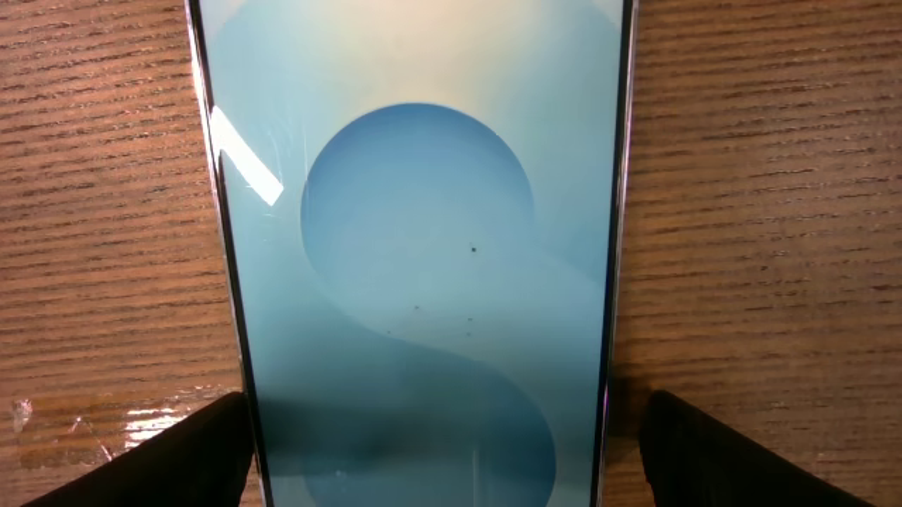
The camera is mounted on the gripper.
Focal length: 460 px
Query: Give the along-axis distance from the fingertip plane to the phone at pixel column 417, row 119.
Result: 0.8 cm
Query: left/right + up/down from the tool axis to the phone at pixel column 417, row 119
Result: left by 0.5 cm, then up by 5.9 cm
